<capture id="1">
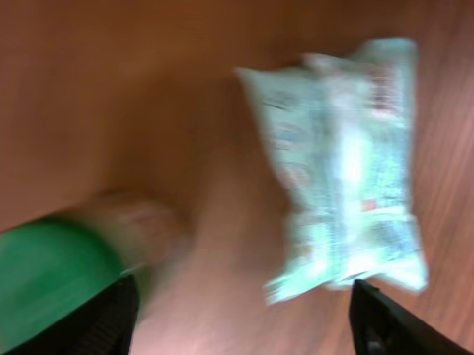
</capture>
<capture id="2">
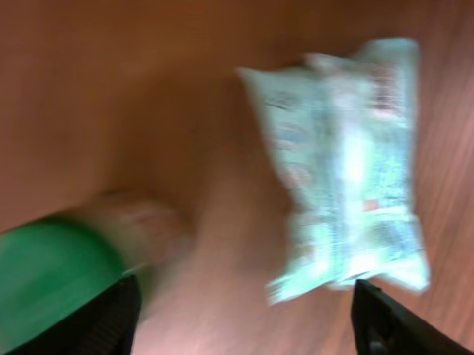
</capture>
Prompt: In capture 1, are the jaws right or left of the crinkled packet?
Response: Left

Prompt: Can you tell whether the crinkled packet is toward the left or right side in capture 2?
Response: Right

